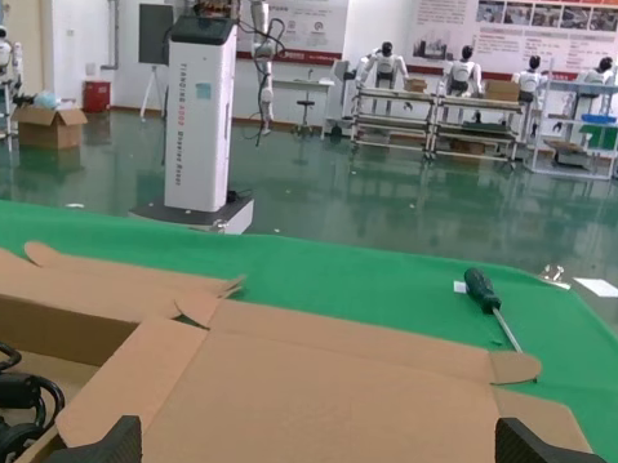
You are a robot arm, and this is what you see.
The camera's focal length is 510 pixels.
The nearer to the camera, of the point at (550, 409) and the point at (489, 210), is the point at (550, 409).
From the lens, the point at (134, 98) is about 22.8ft away.
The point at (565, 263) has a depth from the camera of 10.8ft.
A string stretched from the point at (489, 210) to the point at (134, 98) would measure 16.7ft.
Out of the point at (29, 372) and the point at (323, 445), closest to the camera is the point at (323, 445).
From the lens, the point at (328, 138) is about 21.2ft away.
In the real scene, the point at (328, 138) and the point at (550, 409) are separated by 20.3ft, point to point.
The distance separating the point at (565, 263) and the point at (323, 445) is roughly 11.0ft.
